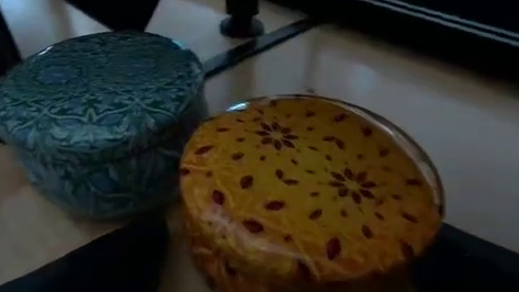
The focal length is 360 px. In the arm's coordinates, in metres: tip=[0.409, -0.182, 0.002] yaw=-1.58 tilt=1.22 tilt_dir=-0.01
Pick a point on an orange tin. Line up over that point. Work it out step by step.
Orange tin: pixel (309, 206)
Spot straight below the gripper: (286, 225)
Offset right in the picture ≈ 0.001 m
Offset up in the picture ≈ -0.017 m (measured in the arm's xy plane; from this camera angle, the point appears above the landing spot)
Picture right, in the arm's axes = (cos(yaw), sin(yaw)) = (cos(-1.58), sin(-1.58)) = (-0.009, -1.000)
Picture up, in the arm's axes = (-sin(yaw), cos(yaw)) = (1.000, -0.009)
Move = offset right × picture right + offset up × picture up = 0.001 × (-0.009, -1.000) + (-0.017) × (1.000, -0.009) = (-0.017, -0.001) m
Target = tip + move = (0.409, -0.182) + (-0.017, -0.001) = (0.392, -0.183) m
Distance to move = √((-0.017)² + (-0.001)²) = 0.017 m
Lined up to begin with (within 0.02 m)? 0.017 < 0.02, so yes
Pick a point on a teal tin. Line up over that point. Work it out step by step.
Teal tin: pixel (97, 120)
Spot straight below the gripper: (286, 225)
Offset right in the picture ≈ -0.054 m
Offset up in the picture ≈ 0.013 m
Picture right, in the arm's axes = (cos(yaw), sin(yaw)) = (cos(-1.58), sin(-1.58)) = (-0.009, -1.000)
Picture up, in the arm's axes = (-sin(yaw), cos(yaw)) = (1.000, -0.009)
Move = offset right × picture right + offset up × picture up = -0.054 × (-0.009, -1.000) + 0.013 × (1.000, -0.009) = (0.013, 0.054) m
Target = tip + move = (0.409, -0.182) + (0.013, 0.054) = (0.422, -0.128) m
Distance to move = √(0.013² + 0.054²) = 0.056 m
Lined up to begin with (within 0.02 m)? 0.056 ≥ 0.02, so no
